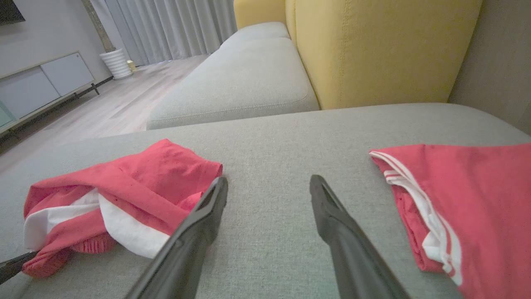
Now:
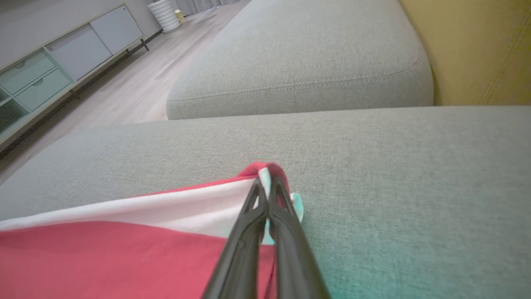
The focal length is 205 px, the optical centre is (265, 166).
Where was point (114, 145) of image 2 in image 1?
[124, 139]
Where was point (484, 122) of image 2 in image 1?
[320, 112]
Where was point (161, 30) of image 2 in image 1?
[111, 77]
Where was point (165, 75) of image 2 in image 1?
[120, 115]
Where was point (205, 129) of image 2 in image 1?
[191, 126]
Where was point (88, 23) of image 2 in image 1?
[39, 66]
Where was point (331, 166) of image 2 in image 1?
[259, 128]
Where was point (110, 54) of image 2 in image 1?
[58, 95]
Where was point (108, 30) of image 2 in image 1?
[58, 74]
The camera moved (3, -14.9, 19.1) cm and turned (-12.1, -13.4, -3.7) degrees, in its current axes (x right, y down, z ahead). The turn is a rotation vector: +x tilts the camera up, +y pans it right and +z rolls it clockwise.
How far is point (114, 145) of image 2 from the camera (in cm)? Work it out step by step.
In image 1: (124, 139)
Lens distortion: small
Without the rotation = (124, 139) rotated by (12.1, 13.4, 3.7) degrees = (184, 92)
Disparity in x = 184 − 114 = 70 px
Pixels from centre = 184 − 265 = -81 px
Depth = (focal length × move right − pixels from centre × move ahead) ÷ disparity = (205 × 3 − (-81) × 19.1) ÷ 70 = (615 − (-1547.1)) ÷ 70 = 2162.1 ÷ 70 = 30.9 cm
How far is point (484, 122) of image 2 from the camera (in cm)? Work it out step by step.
In image 1: (320, 112)
Lens distortion: too large to triangulate
Estimated depth ≈ 16.9 cm
